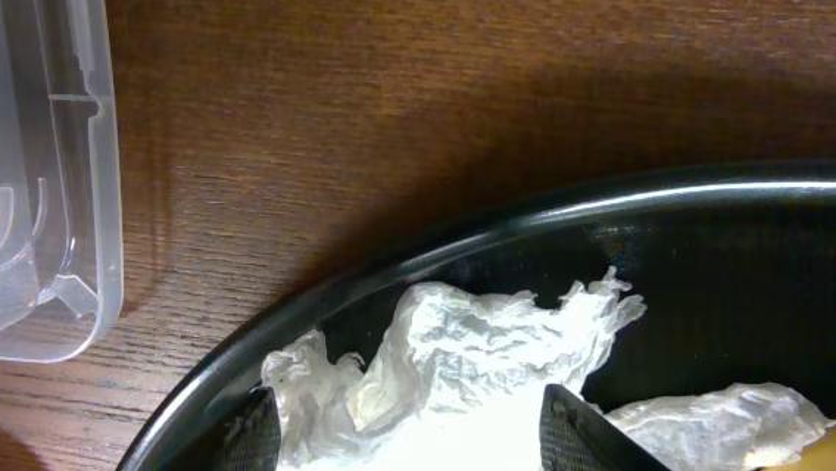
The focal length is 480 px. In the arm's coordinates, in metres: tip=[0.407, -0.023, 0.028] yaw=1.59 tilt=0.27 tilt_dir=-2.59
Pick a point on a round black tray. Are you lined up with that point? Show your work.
Round black tray: pixel (744, 243)
Spot straight below the gripper: (419, 376)
Offset right in the picture ≈ 0.073 m
Offset up in the picture ≈ 0.031 m
Picture right, in the arm's axes = (cos(yaw), sin(yaw)) = (cos(1.59), sin(1.59)) = (-0.019, 1.000)
Picture up, in the arm's axes = (-sin(yaw), cos(yaw)) = (-1.000, -0.019)
Move = offset right × picture right + offset up × picture up = 0.073 × (-0.019, 1.000) + 0.031 × (-1.000, -0.019) = (-0.032, 0.072) m
Goal = tip + move = (0.407, -0.023) + (-0.032, 0.072) = (0.375, 0.049) m
Length of the move = √((-0.032)² + 0.072²) = 0.079 m
Lined up (within 0.02 m)? 0.079 ≥ 0.02, so no
